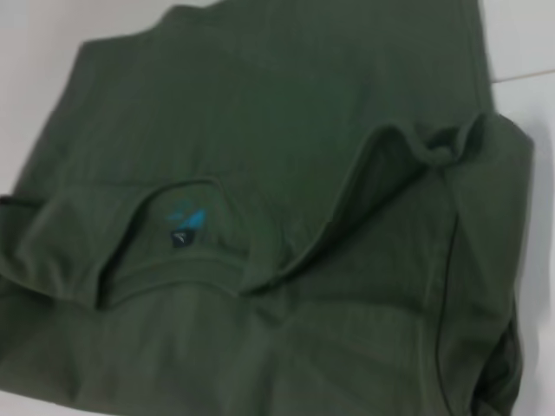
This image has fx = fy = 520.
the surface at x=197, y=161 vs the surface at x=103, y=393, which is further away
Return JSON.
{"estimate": "surface at x=197, y=161"}
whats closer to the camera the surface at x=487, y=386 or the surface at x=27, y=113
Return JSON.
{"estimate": "surface at x=487, y=386"}
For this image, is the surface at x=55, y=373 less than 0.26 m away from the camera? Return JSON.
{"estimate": false}
